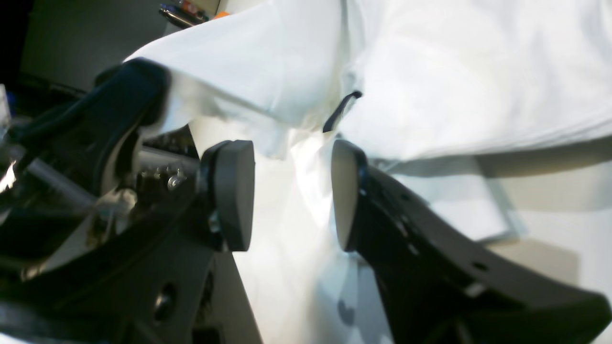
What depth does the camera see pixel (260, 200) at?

I'd say 358 mm.

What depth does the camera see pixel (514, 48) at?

I'd say 145 mm.

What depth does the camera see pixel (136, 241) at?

I'd say 61 mm.

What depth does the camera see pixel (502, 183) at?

I'd say 140 mm.

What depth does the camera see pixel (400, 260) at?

I'd say 68 mm.

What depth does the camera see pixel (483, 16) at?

I'd say 160 mm.

